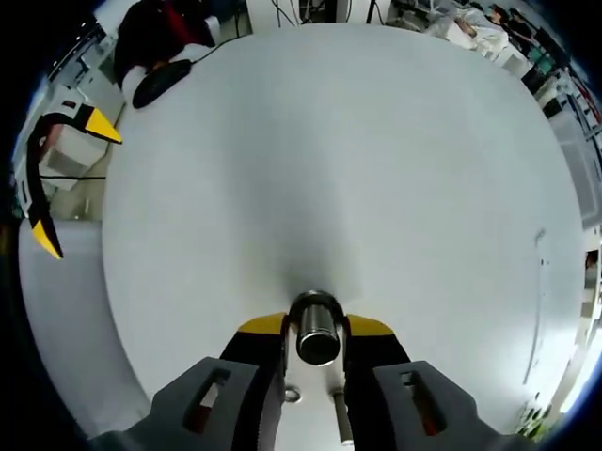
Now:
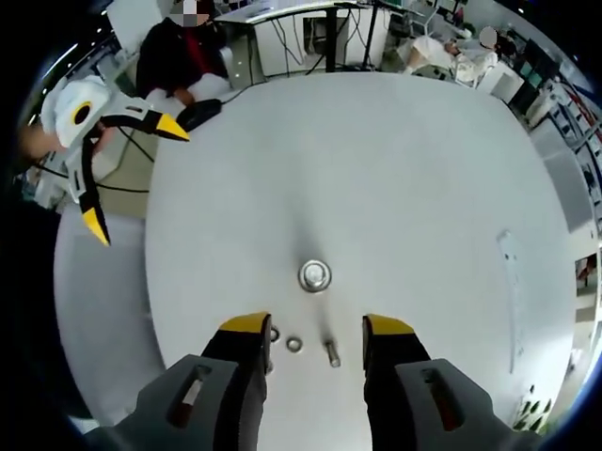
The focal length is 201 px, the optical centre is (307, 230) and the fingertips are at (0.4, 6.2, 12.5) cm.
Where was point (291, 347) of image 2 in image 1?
[288, 397]
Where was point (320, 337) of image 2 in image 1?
[325, 386]
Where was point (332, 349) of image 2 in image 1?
[340, 400]
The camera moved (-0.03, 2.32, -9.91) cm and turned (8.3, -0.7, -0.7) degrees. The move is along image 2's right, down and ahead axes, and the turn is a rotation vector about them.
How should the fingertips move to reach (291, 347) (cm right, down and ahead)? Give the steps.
Match in image 1: (288, 397)
Lens distortion: too large to triangulate
Estimated depth ≈ 20.2 cm
Right of the camera ≈ -1.8 cm
Down from the camera ≈ 13.6 cm
Offset = (right, down, depth) − fingertips = (-1.8, 13.6, 20.2) − (0.4, 6.2, 12.5) = (-2.2, 7.4, 7.7) cm
Between the fingers? no
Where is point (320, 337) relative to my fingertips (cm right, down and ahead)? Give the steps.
Match in image 1: (325, 386)
Lens distortion: too large to triangulate
Estimated depth ≈ 20.5 cm
Right of the camera ≈ 1.4 cm
Down from the camera ≈ 12.3 cm
Offset = (right, down, depth) − fingertips = (1.4, 12.3, 20.5) − (0.4, 6.2, 12.5) = (1.0, 6.1, 8.0) cm
Between the fingers? no
